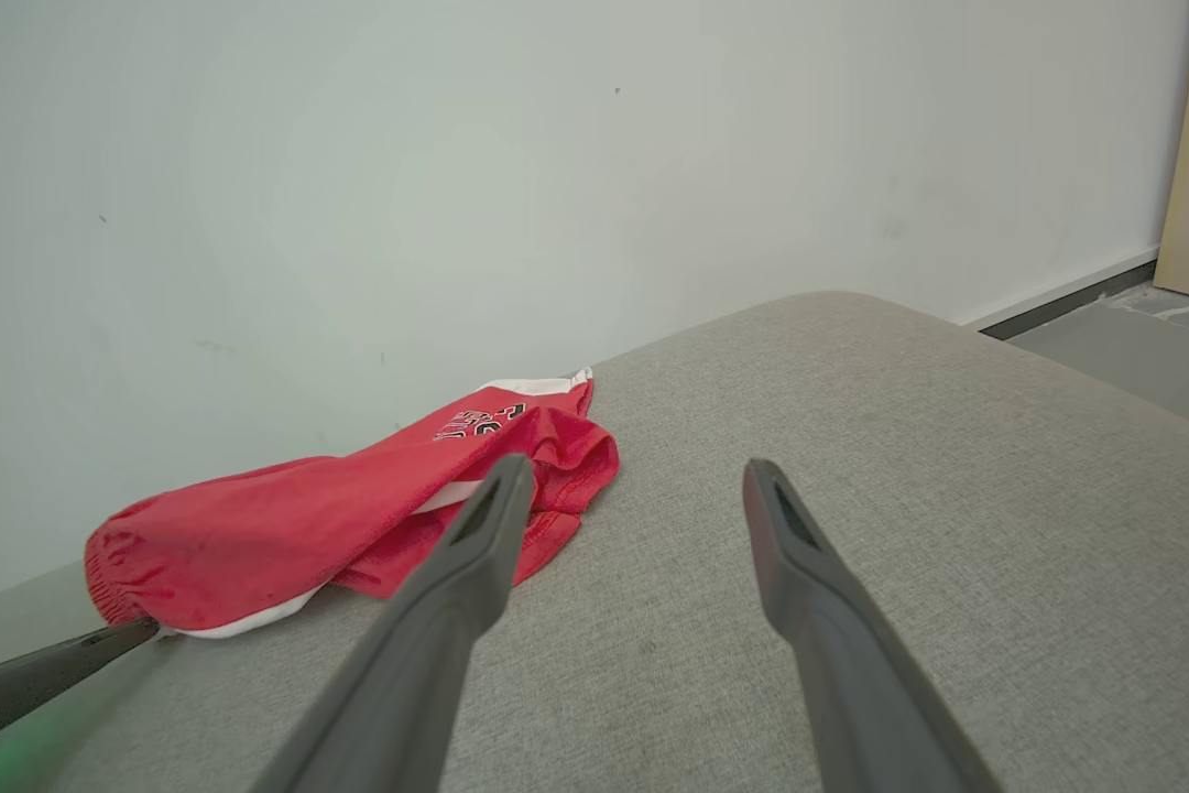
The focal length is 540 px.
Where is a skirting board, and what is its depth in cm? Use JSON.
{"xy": [1048, 293], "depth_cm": 93.3}
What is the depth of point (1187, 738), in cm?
14.1
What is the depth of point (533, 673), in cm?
20.6
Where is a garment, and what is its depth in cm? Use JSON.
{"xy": [217, 554], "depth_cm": 24.7}
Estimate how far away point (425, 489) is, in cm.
25.5
